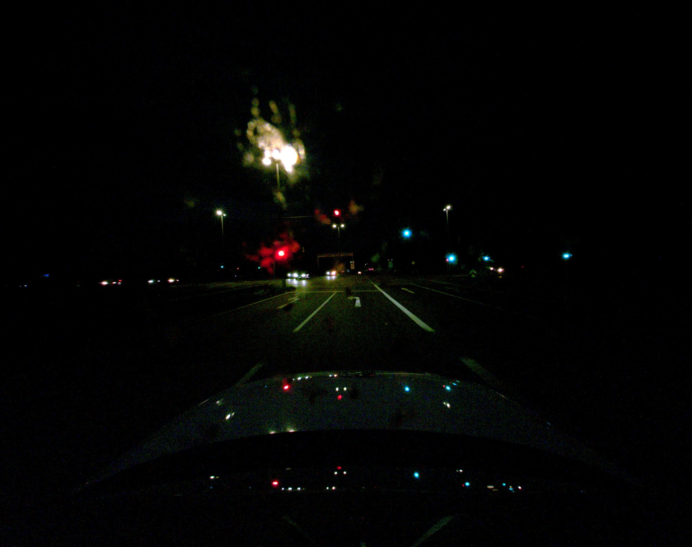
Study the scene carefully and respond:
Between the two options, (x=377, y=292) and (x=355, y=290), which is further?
(x=355, y=290)

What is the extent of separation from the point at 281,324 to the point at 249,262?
208 feet

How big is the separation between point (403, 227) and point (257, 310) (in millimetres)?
22373

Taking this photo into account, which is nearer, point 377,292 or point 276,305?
point 276,305

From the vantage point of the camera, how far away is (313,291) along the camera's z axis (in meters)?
19.8

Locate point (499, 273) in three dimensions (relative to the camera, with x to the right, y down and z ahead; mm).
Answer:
(24159, 214, 42082)

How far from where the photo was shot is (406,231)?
29783 millimetres

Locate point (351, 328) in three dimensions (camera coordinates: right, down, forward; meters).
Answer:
(0.01, 1.51, 6.98)

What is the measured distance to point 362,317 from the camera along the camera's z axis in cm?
868

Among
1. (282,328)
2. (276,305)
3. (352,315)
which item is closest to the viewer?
(282,328)

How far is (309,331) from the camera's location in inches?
264

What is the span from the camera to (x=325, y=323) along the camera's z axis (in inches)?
306

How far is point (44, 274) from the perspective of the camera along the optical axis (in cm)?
5133

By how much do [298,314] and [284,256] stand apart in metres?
14.2

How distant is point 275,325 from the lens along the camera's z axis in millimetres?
7655

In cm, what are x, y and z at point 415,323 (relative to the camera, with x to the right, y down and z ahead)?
(186, 147, 754)

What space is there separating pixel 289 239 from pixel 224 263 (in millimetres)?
25186

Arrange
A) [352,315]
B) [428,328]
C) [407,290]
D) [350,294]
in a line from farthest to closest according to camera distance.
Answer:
[407,290] → [350,294] → [352,315] → [428,328]

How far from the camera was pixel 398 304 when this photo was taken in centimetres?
1176

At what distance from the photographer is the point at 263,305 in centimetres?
1240

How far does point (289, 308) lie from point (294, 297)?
468 centimetres

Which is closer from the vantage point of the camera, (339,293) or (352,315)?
(352,315)

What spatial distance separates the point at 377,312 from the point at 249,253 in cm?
6315
